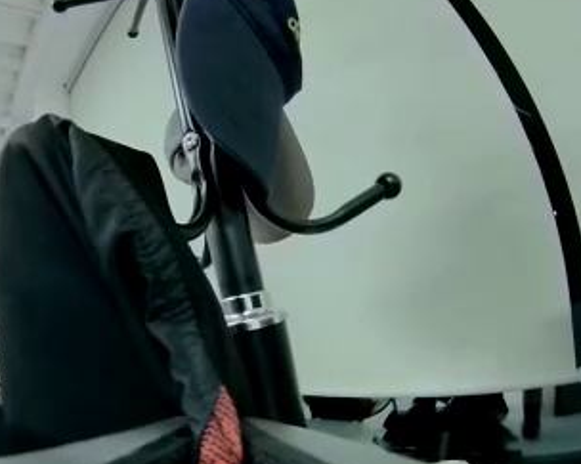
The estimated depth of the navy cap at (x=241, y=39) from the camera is 15.5 centimeters.
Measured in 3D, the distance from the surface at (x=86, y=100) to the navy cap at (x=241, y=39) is 165.0 centimeters.
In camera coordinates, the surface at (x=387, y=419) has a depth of 77.0 centimeters.
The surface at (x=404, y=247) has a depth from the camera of 48.4 centimeters.
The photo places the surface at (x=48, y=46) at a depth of 121.6 centimeters.
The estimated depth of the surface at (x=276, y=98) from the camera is 18.0 centimeters.
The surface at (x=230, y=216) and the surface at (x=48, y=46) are 203.1 centimeters apart.
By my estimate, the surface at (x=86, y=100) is 127.1 centimeters from the camera.
